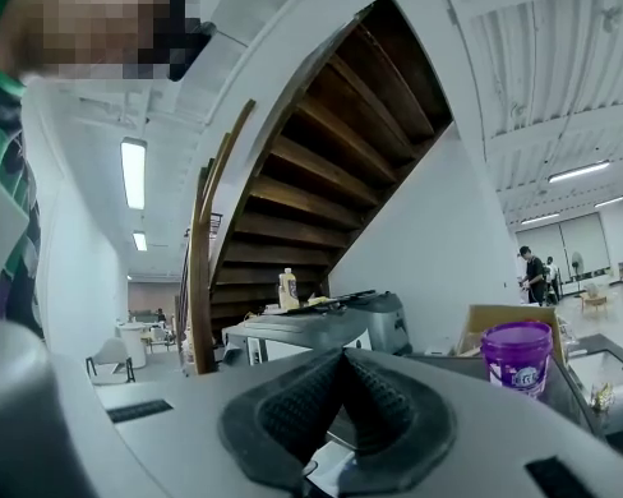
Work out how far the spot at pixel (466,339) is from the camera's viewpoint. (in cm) Close to 78.5 cm.
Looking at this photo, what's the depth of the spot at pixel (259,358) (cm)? I'd say 74.2 cm.
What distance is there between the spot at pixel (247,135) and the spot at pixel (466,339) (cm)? approx 204.8 cm
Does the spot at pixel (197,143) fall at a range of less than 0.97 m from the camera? No.
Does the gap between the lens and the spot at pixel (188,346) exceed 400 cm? No.
